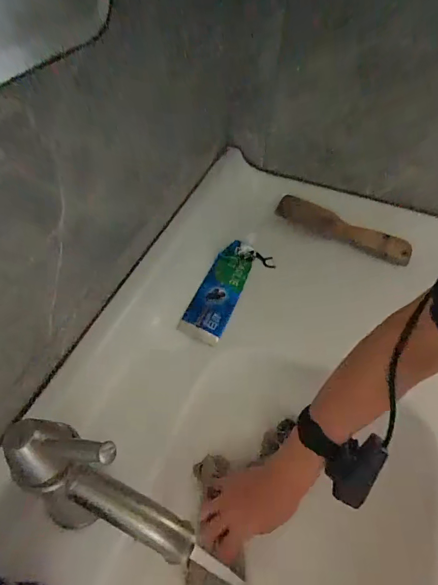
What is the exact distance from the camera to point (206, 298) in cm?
54.3

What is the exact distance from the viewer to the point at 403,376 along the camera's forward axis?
339mm

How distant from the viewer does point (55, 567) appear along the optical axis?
0.491 m

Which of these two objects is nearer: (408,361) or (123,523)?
(123,523)

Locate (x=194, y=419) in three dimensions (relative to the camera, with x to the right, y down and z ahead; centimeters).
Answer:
(-3.8, 19.5, 58.2)

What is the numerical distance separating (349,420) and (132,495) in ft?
0.733

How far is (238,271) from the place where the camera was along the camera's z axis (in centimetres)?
57.7

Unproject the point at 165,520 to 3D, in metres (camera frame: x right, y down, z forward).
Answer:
(-0.042, 0.176, 0.294)

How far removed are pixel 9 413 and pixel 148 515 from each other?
15.3 centimetres

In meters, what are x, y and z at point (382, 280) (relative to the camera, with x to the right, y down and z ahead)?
(0.303, -0.023, 0.703)

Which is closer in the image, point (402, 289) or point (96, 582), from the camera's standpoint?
point (96, 582)

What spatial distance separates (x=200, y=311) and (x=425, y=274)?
0.432 metres

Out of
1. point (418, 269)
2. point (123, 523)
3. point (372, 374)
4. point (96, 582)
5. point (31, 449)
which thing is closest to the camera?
point (31, 449)

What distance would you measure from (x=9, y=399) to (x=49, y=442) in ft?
0.357

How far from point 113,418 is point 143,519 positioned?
0.283m

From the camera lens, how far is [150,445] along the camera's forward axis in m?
0.571

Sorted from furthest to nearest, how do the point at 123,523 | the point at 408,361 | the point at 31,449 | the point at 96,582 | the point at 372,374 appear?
the point at 96,582 → the point at 372,374 → the point at 408,361 → the point at 123,523 → the point at 31,449

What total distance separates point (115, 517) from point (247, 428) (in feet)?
1.116

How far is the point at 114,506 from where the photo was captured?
0.285 meters

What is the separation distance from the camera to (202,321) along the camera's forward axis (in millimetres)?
525

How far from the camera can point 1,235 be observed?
289 mm

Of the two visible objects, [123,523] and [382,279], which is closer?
[123,523]

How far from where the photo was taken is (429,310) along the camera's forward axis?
296mm
